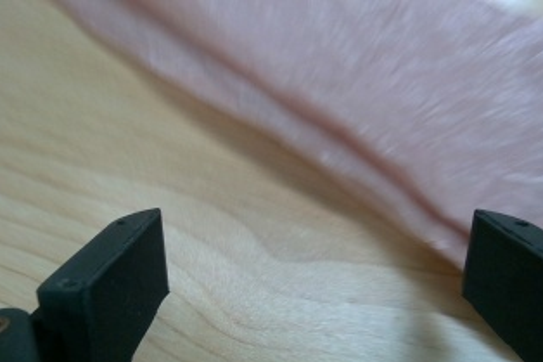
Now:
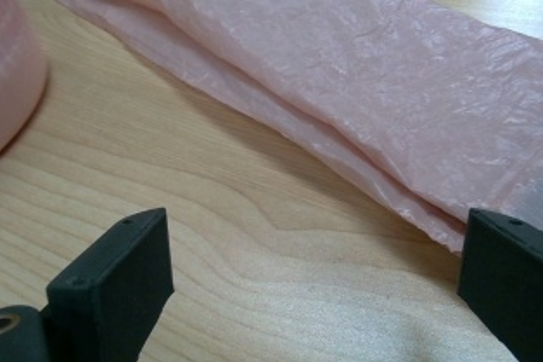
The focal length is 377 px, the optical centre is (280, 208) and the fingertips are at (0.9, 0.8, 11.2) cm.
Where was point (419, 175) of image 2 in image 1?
[450, 197]
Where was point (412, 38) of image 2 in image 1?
[424, 29]
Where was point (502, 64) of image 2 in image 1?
[530, 58]
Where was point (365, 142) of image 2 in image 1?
[386, 156]
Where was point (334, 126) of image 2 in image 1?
[346, 135]
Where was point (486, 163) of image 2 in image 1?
[529, 181]
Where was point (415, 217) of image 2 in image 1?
[447, 248]
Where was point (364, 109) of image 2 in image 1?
[379, 112]
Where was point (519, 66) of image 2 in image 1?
out of view
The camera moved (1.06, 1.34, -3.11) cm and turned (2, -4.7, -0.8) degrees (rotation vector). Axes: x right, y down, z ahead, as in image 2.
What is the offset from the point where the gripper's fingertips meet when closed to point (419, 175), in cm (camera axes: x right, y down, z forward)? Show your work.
Match in image 1: (450, 197)
Lens distortion: small
With the camera's turn undone = (450, 197) rotated by (-2, 4.7, 0.8) degrees = (489, 213)
Shift in x = 489 - 419 = 70 px
Pixels from centre = 489 - 280 = 209 px
Depth = (focal length × move right - pixels from centre × move ahead) / shift = (377 × 1.06 - 209 × (-3.11)) / 70 = (399.62 - (-649.99)) / 70 = 1049.61 / 70 = 15.0 cm
Right of the camera = (x - centre x) × depth / focal length = (419 - 280) × 15.0 / 377 = 5.5 cm
Down from the camera = (y - centre y) × depth / focal length = (175 - 208) × 15.0 / 377 = -1.3 cm
Offset = (right, down, depth) - fingertips = (5.5, -1.3, 15.0) - (0.9, 0.8, 11.2) = (4.6, -2.1, 3.8) cm
Between the fingers? no
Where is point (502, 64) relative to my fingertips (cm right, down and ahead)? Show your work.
Match in image 1: (530, 58)
Lens distortion: small
With the camera's turn undone = (530, 58) rotated by (-2, 4.7, 0.8) degrees = (575, 68)
Shift in x = 575 - 502 = 73 px
Pixels from centre = 575 - 280 = 295 px
Depth = (focal length × move right - pixels from centre × move ahead) / shift = (377 × 1.06 - 295 × (-3.11)) / 73 = (399.62 - (-917.45)) / 73 = 1317.07 / 73 = 18.0 cm
Right of the camera ≈ 10.7 cm
Down from the camera ≈ -7.0 cm
Offset = (right, down, depth) - fingertips = (10.7, -7.0, 18.0) - (0.9, 0.8, 11.2) = (9.8, -7.8, 6.8) cm
Between the fingers? no
